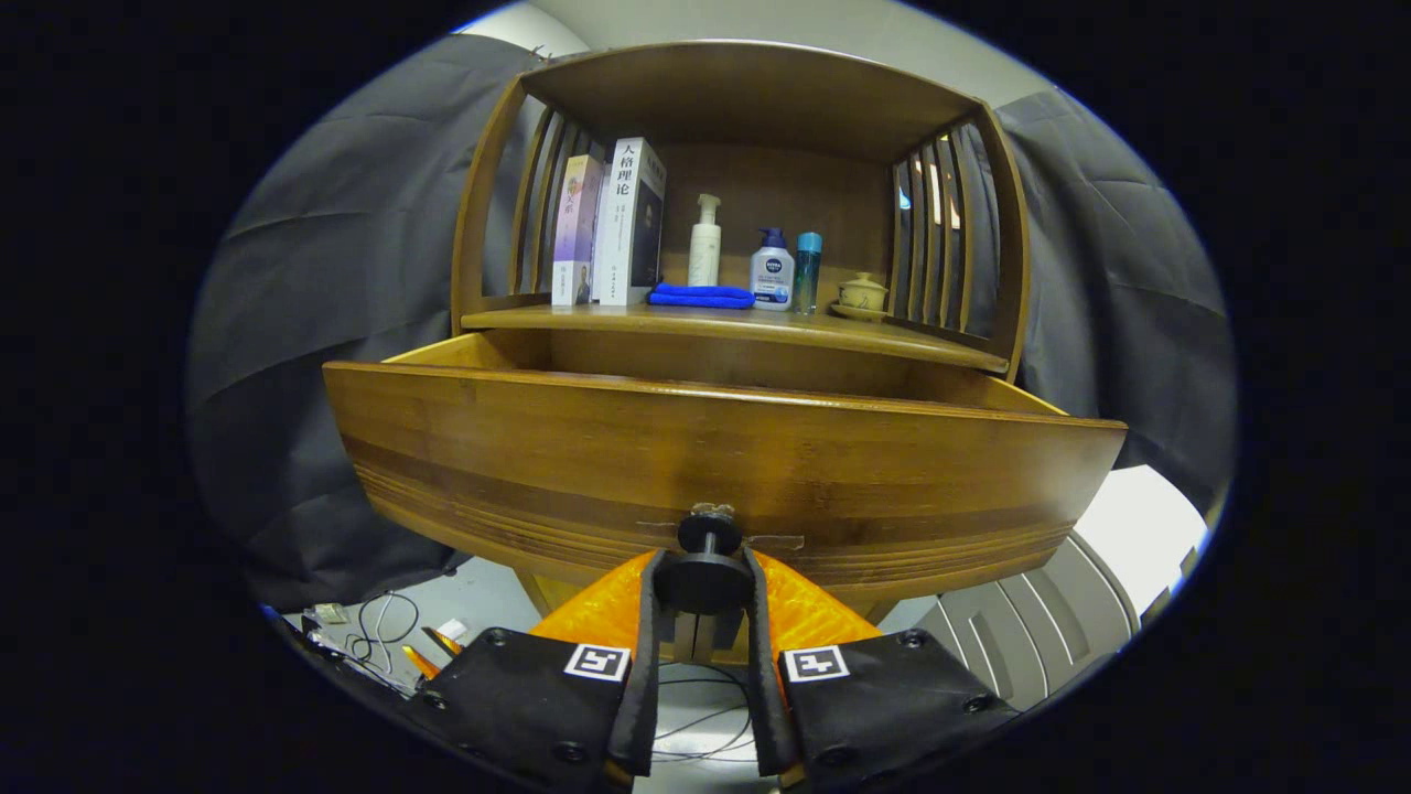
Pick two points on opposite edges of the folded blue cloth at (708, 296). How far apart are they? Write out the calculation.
Physical size ≈ 13.8 cm
Edge pixels: (647, 295), (754, 298)
Apparent size = sqrt((754 - 647)^2 + (298 - 295)^2) = 107 px
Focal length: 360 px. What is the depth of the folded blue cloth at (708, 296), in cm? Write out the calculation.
Depth = focal length * physical size / apparent size = 360 * 13.8 / 107 = 46.4 cm
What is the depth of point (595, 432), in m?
0.134
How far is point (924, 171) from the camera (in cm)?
34.7
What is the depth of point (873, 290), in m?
0.475
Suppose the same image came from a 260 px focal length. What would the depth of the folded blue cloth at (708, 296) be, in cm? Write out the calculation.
Depth = focal length * physical size / apparent size = 260 * 13.8 / 107 = 33.5 cm
